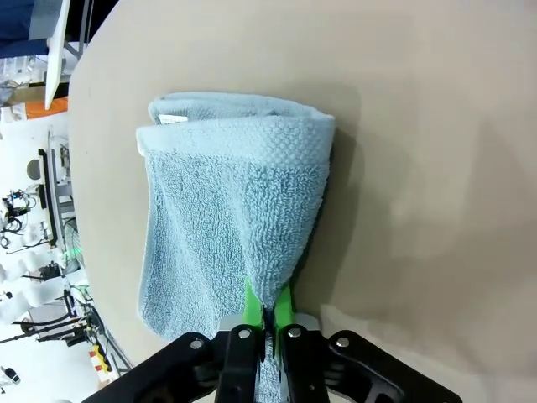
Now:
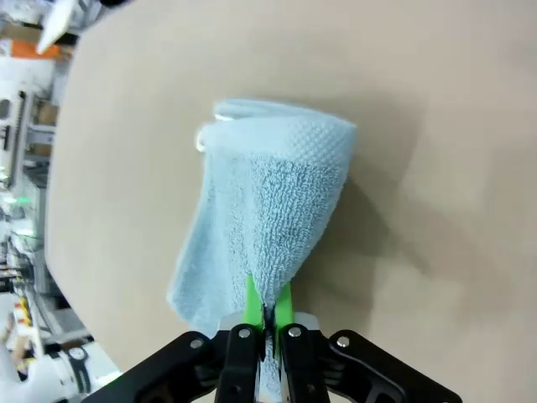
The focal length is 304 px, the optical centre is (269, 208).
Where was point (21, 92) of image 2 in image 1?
[39, 150]
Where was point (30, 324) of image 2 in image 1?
[109, 369]
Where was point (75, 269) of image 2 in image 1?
[119, 317]
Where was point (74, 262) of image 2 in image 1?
[117, 310]
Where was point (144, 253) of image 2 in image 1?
hidden
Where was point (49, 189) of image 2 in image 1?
[81, 240]
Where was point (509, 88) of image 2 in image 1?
out of view
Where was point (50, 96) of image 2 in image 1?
hidden
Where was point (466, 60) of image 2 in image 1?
out of view
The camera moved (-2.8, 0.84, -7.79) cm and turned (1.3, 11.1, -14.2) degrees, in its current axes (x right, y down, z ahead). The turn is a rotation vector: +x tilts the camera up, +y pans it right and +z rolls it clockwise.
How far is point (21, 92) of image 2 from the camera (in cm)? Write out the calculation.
In image 1: (39, 150)
Lens distortion: too large to triangulate
Estimated depth ≈ 102.1 cm
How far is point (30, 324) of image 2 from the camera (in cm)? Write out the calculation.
In image 1: (109, 369)
Lens distortion: too large to triangulate
Estimated depth ≈ 127.4 cm
